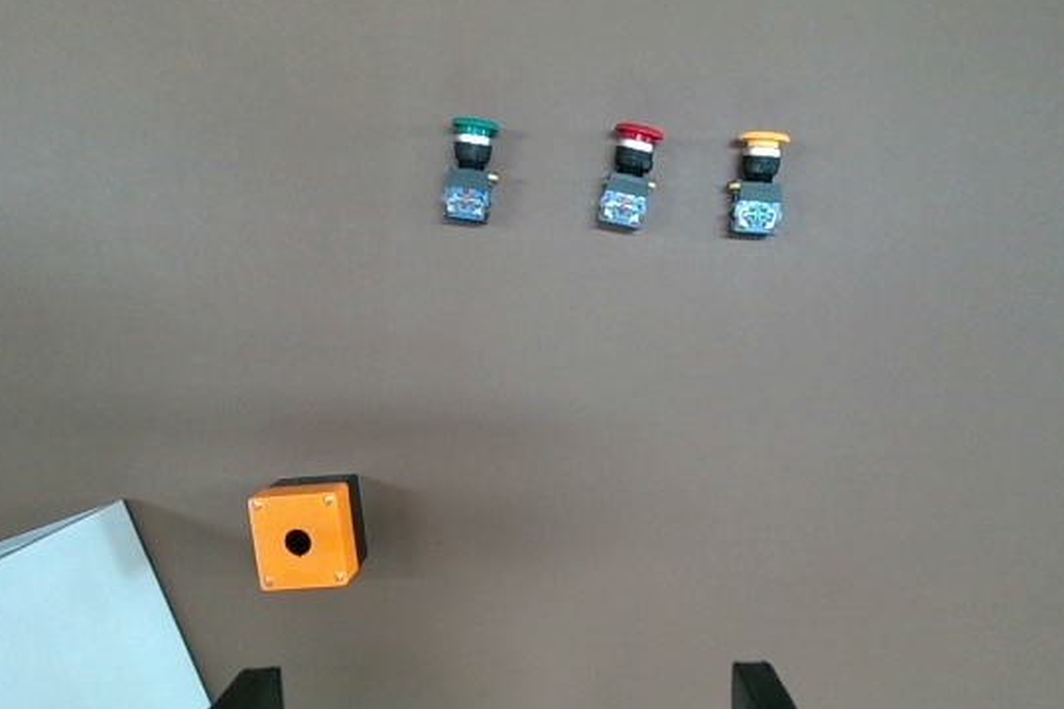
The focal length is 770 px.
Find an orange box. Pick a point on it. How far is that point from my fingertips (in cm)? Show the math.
Where the fingertips would meet: at (508, 678), depth ≈ 16.4 cm
Orange box: at (306, 516), depth ≈ 60.7 cm
Ahead = object depth − fingertip depth = 60.7 − 16.4 = 44.3 cm
Right of the fingertips ≈ -19.0 cm
Down from the fingertips ≈ 3.3 cm
Total distance = √(ahead² + right² + down²) = √(44.3² + (-19.0)² + 3.3²) = 48.3 cm
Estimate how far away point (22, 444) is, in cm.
66.9
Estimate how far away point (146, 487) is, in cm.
67.3
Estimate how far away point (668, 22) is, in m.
0.602
